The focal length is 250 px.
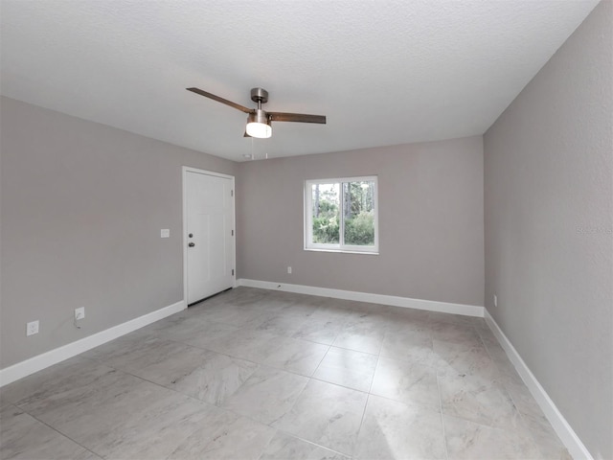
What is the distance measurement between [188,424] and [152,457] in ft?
0.82

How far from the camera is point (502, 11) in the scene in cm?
125

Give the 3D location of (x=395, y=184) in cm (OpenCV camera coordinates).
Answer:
(132, -68, 365)

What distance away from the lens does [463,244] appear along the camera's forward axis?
3.33 m

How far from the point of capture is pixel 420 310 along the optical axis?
11.6 feet

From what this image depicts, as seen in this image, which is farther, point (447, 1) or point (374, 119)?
point (374, 119)

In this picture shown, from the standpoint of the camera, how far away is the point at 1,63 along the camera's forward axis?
5.45 ft

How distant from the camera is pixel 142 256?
3.15 m

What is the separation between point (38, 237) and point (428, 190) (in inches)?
174

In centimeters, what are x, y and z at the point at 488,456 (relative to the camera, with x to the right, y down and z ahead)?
(103, 129, 139)

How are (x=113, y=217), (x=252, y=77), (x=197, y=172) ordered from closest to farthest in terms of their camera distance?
(x=252, y=77), (x=113, y=217), (x=197, y=172)

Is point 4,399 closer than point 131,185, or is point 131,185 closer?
point 4,399

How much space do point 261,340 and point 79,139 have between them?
2878 mm

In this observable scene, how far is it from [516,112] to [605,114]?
3.84 ft

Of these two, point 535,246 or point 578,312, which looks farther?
point 535,246

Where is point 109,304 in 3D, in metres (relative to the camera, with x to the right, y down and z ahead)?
(-2.26, 0.85, 2.81)

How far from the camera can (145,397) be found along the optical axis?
1.90 metres

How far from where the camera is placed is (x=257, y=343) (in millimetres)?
2688

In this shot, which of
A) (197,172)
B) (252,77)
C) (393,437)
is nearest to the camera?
(393,437)

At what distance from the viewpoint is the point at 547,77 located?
5.49 ft

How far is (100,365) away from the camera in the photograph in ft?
7.61

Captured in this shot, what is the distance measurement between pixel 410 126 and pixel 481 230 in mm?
1687

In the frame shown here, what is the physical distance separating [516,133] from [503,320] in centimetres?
183
